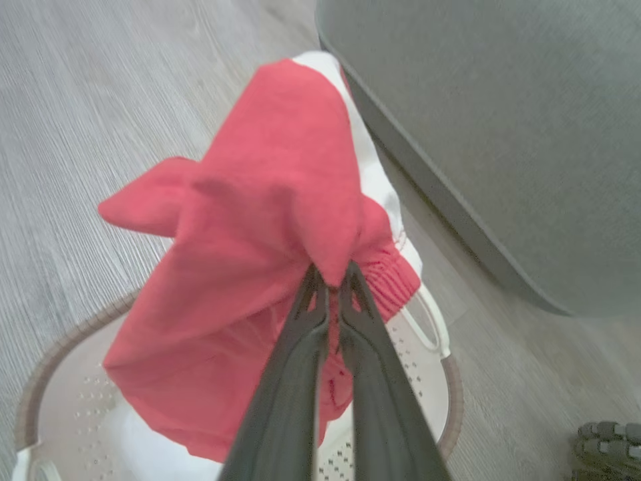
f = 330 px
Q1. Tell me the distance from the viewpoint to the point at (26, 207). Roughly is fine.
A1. about 17 inches

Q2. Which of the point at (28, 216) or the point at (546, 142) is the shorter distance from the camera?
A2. the point at (546, 142)

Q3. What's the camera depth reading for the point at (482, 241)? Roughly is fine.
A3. about 16 inches

